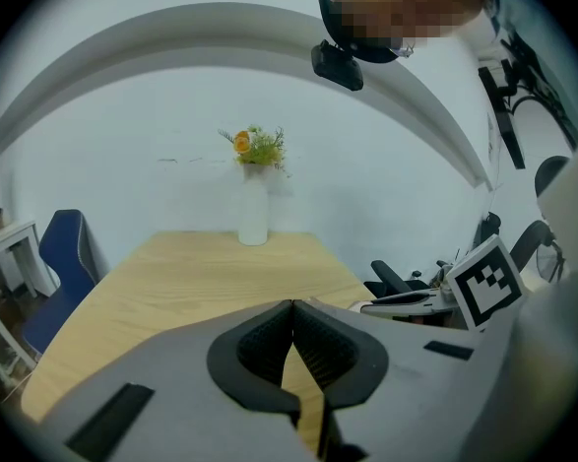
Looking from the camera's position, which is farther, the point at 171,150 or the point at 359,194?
the point at 359,194

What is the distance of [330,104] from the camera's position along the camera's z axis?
47.2cm

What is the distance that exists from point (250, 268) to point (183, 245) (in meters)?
0.25

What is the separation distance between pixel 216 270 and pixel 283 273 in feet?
0.55

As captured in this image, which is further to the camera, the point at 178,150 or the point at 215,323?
the point at 178,150

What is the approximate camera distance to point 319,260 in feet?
1.43

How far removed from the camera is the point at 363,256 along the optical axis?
80.0 centimetres

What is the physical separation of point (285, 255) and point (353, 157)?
1.677 feet

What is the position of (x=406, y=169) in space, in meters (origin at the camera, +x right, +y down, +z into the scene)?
(0.654, -0.342, 0.666)

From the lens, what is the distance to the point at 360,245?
0.77 meters

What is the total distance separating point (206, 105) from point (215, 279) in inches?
22.09

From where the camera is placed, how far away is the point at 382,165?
621 millimetres

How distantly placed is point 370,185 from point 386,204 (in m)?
0.17

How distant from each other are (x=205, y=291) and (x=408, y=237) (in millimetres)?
1159

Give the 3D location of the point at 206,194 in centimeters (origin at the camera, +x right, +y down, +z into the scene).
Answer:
(-30.4, -13.4, 49.8)

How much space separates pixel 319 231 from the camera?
0.67 m

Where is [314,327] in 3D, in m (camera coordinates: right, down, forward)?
(0.015, 0.058, 0.079)

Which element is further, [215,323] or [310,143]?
[310,143]

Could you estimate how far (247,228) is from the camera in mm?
448

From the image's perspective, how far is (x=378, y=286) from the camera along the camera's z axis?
0.81 meters

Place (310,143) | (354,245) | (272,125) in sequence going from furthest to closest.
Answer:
1. (354,245)
2. (310,143)
3. (272,125)

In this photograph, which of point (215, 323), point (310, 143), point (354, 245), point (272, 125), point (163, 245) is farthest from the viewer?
point (354, 245)

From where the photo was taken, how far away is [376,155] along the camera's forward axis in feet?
1.96
